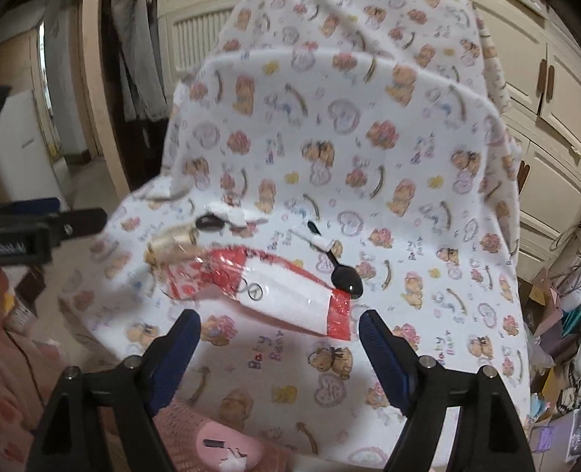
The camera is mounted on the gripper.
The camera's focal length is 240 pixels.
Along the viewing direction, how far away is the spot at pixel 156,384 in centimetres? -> About 5.7 cm.
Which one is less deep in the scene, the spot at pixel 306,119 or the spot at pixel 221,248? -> The spot at pixel 221,248.
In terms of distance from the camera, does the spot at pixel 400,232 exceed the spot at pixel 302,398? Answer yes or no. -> Yes.
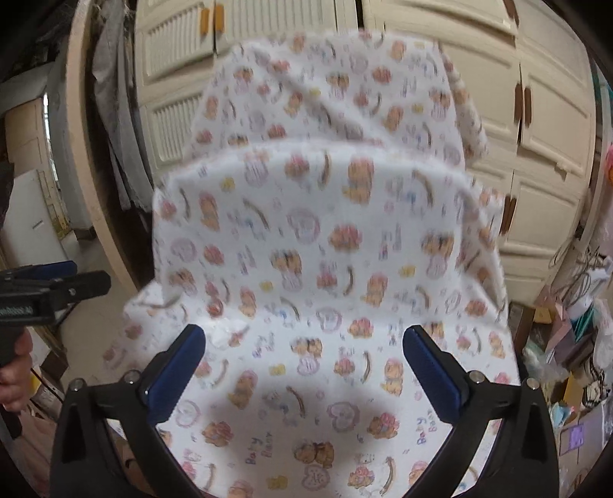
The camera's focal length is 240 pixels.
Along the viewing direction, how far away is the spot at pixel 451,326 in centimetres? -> About 26.8 cm.
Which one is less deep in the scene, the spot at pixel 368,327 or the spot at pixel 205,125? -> The spot at pixel 368,327.
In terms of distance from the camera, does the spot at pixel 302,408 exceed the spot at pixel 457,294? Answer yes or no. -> No.
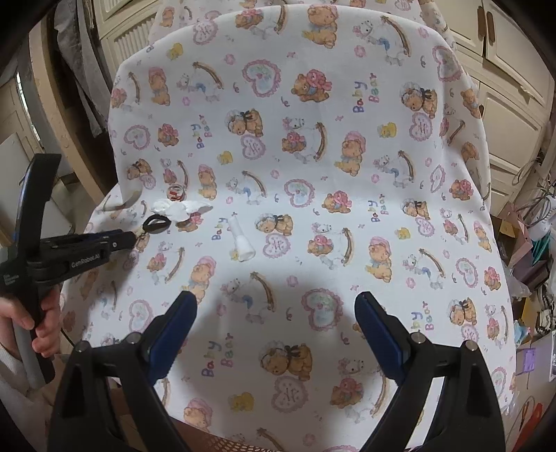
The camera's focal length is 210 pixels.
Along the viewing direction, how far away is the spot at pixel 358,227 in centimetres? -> About 20.4 cm.
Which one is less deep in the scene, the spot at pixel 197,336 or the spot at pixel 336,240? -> The spot at pixel 197,336.
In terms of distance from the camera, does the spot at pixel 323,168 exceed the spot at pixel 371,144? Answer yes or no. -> Yes.
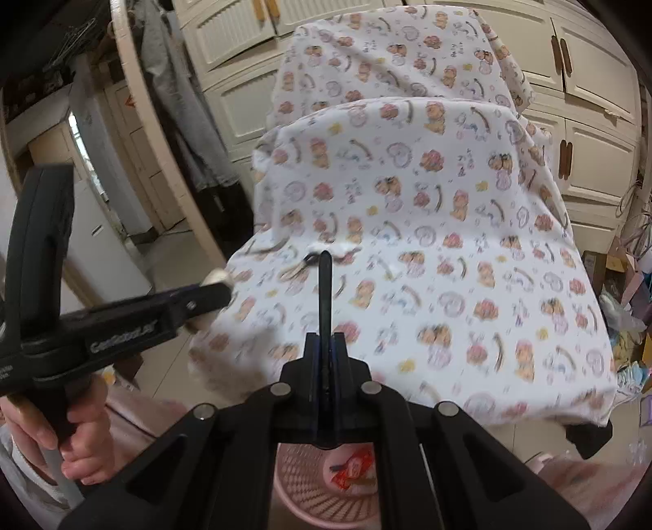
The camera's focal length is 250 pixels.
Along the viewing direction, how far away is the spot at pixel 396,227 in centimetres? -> About 36.4 cm.
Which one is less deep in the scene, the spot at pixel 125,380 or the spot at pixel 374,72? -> The spot at pixel 374,72.
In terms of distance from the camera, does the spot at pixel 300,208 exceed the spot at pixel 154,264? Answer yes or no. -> No.
